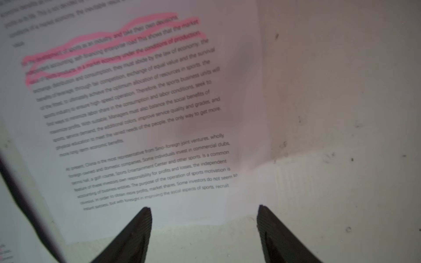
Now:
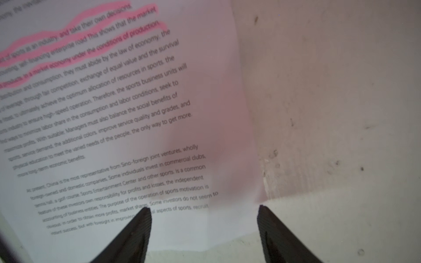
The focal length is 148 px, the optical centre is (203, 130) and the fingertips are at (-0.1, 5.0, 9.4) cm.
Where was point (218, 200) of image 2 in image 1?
[237, 181]
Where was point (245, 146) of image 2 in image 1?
[262, 137]
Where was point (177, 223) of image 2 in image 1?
[200, 201]
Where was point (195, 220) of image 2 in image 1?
[215, 197]
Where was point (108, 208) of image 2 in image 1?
[139, 186]
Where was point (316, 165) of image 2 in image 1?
[316, 155]
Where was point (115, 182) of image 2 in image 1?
[148, 164]
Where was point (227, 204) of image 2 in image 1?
[244, 185]
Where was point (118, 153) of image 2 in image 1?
[153, 138]
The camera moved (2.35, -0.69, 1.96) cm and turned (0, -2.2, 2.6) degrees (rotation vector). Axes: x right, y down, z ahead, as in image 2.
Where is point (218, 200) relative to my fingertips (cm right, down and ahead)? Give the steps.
Match in image 1: (237, 181)
Lens distortion: small
Corrected for the turn = (237, 181) rotated by (0, 2.2, -2.6) degrees = (245, 180)
Disparity in x = 245 - 218 = 27 px
Pixels from centre = 245 - 203 = 42 px
Depth = (focal length · move right - pixels from centre · move ahead) / disparity = (148 · 2.35 - 42 · 1.96) / 27 = (347.8 - 82.32) / 27 = 265.48 / 27 = 9.8 cm
Right of the camera ≈ 1.0 cm
Down from the camera ≈ 4.4 cm
Offset = (right, down, depth) - fingertips = (1.0, 4.4, 9.8) - (-0.1, 5.0, 9.4) = (1.1, -0.6, 0.4) cm
Would the fingertips close on that exact spot? maybe
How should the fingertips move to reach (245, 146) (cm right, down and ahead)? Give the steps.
Match in image 1: (262, 137)
Lens distortion: small
Corrected for the turn = (262, 137) rotated by (0, 2.2, -2.6) degrees = (269, 134)
Disparity in x = 269 - 245 = 24 px
Pixels from centre = 269 - 203 = 66 px
Depth = (focal length · move right - pixels from centre · move ahead) / disparity = (148 · 2.35 - 66 · 1.96) / 24 = (347.8 - 129.36) / 24 = 218.44 / 24 = 9.1 cm
Right of the camera = (x - centre x) · depth / focal length = (245 - 203) · 9.1 / 148 = 2.6 cm
Down from the camera = (y - centre y) · depth / focal length = (146 - 130) · 9.1 / 148 = 1.0 cm
Offset = (right, down, depth) - fingertips = (2.6, 1.0, 9.1) - (-0.1, 5.0, 9.4) = (2.7, -4.0, -0.3) cm
Would the fingertips close on that exact spot? no
